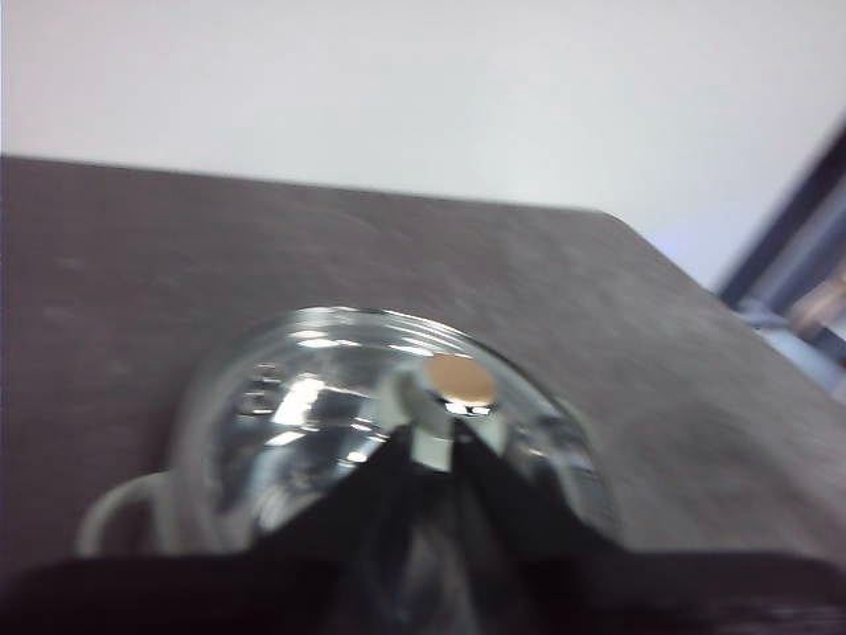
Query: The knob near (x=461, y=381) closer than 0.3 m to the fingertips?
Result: Yes
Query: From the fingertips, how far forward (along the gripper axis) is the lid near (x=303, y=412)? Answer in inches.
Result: 7.3 in
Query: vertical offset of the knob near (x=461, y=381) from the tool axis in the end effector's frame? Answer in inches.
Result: Down by 2.2 in
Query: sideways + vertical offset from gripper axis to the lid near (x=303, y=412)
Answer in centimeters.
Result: Left by 7.3 cm, then down by 9.7 cm
